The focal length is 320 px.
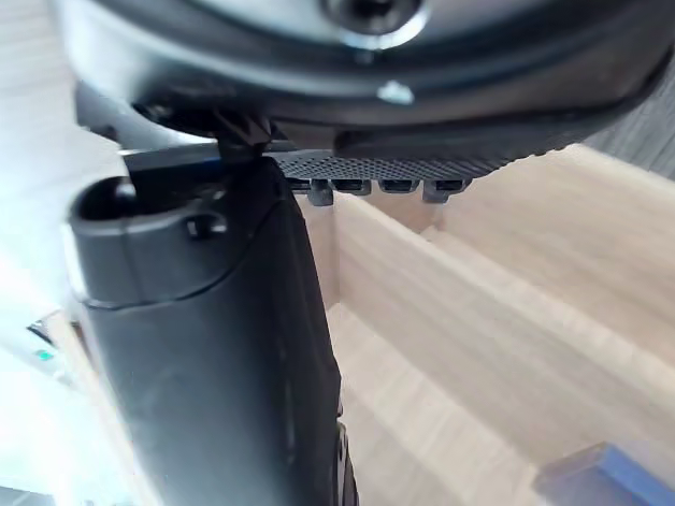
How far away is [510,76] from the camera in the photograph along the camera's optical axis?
0.04 meters

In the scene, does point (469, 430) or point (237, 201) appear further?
point (469, 430)

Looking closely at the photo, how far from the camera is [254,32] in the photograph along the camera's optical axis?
39 mm

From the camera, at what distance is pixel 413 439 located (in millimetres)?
419

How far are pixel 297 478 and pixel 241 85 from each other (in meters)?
0.07

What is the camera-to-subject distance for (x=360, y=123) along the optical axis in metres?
0.05

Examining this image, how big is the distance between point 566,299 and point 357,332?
30.3cm

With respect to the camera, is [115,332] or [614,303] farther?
[614,303]

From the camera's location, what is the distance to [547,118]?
2.01 inches

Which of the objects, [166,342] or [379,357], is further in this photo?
[379,357]

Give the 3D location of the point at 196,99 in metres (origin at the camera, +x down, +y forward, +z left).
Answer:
(-0.021, 0.046, 0.020)

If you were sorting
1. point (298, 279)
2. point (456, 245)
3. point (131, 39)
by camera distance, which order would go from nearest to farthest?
1. point (131, 39)
2. point (298, 279)
3. point (456, 245)

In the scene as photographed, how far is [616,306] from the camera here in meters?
0.40

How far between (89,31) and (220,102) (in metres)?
0.02

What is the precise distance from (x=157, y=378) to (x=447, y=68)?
2.40 inches

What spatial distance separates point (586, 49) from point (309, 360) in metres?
0.07

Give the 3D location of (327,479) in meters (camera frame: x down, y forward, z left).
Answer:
(0.051, 0.073, 0.002)

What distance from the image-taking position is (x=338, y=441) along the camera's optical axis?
0.08 meters

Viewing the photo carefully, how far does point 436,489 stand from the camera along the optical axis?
15.15 inches

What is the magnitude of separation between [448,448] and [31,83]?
566 mm

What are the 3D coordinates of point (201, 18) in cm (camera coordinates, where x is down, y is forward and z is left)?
(-2.7, 3.8, 1.6)

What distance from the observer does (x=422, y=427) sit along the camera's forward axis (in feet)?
1.41

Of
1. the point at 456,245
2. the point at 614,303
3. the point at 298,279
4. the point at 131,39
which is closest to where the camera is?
the point at 131,39
